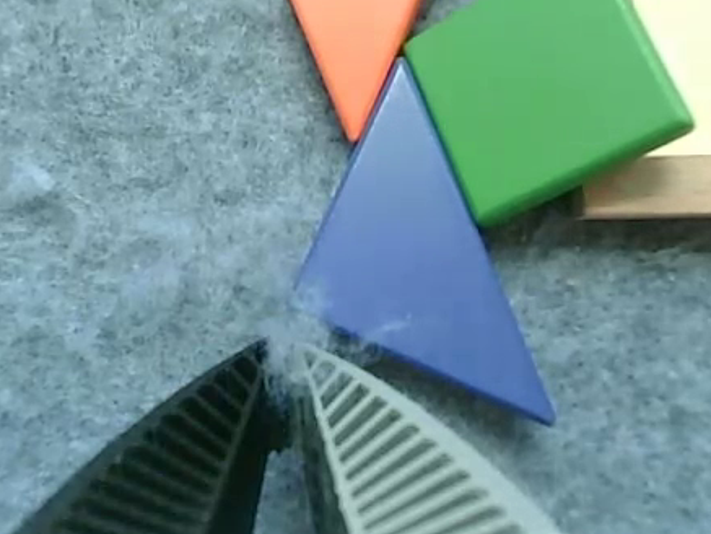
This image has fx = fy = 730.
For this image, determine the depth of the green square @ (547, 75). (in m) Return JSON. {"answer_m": 0.116}
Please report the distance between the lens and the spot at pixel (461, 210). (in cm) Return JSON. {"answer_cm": 12.1}
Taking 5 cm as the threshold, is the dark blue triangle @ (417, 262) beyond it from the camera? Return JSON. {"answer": true}
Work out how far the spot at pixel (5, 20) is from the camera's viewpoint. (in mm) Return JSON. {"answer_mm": 135}
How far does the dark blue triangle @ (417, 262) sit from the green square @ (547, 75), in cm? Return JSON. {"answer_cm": 3.6}
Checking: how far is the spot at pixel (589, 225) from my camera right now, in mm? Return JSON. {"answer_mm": 132}
